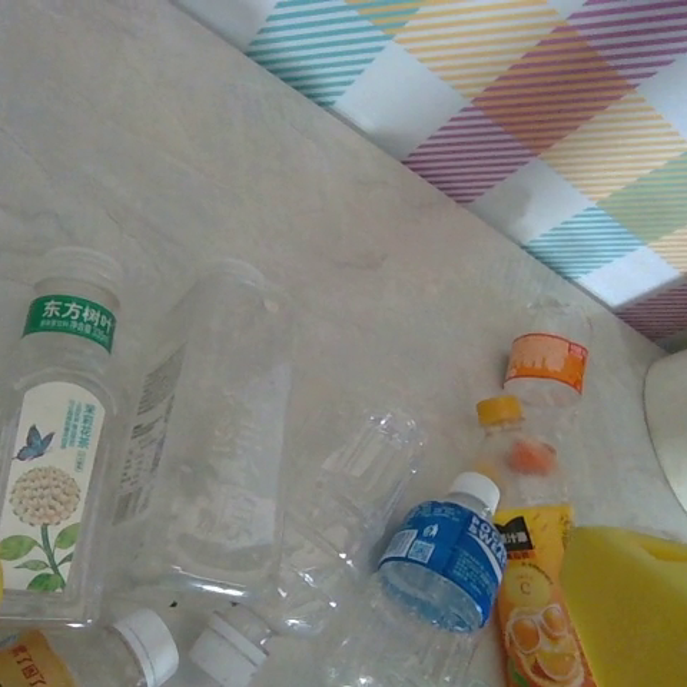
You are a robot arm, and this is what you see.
Q1. Annotating this image, I draw a line starting at the gripper and ending at the blue-label bottle located at [441, 551]. Does it head right or left?
A1. right

Q2. Which side of the image centre is crowded by the green-label bottle located at [62, 430], right or left?
A2. left

Q3. If you packed items into a bag while scanning the picture left to right, would the blue-label bottle located at [441, 551] go in after the green-label bottle located at [62, 430]?
A3. yes

